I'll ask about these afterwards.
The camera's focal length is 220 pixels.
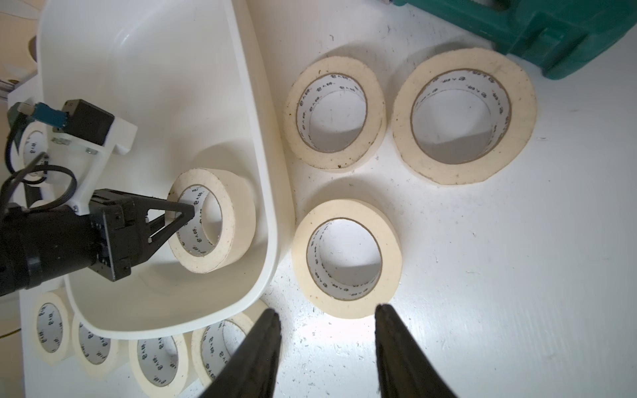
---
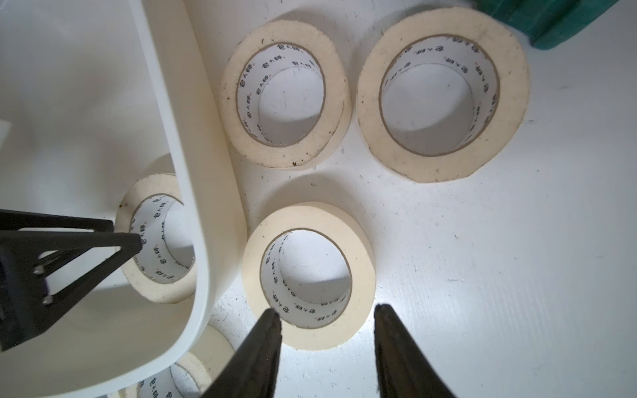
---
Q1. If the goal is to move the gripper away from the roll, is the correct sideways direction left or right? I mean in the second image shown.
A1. left

